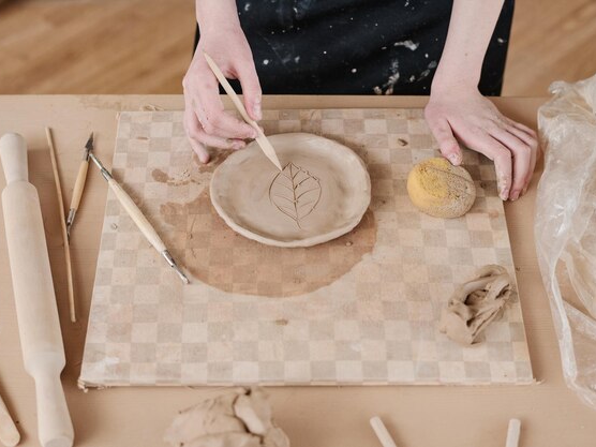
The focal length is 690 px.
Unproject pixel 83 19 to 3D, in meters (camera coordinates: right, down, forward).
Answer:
(-0.80, -0.76, 2.58)

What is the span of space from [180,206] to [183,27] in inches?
64.3

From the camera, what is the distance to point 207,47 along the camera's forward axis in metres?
1.28

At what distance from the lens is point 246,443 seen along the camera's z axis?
811 mm

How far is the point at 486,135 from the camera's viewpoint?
1185 mm

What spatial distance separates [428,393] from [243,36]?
728 millimetres

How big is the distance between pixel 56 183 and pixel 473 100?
0.74 m

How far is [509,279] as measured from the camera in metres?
1.01

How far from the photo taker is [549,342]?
3.32 ft

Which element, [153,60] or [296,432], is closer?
[296,432]

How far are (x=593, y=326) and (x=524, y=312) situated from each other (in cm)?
10

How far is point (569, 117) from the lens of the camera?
1213mm

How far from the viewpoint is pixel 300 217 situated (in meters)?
1.11

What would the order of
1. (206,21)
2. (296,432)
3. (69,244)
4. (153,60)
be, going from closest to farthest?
(296,432), (69,244), (206,21), (153,60)

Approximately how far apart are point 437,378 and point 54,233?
0.64 m

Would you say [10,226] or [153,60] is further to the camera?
[153,60]

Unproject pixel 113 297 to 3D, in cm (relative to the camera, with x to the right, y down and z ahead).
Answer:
(-27, 11, 103)

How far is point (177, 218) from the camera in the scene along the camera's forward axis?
3.65ft

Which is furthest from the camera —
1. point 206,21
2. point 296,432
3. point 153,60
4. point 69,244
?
point 153,60

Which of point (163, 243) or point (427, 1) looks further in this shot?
point (427, 1)

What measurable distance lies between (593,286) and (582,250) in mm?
60

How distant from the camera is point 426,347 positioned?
38.7 inches

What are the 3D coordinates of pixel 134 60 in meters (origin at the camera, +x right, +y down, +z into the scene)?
(-0.59, -0.59, 2.49)
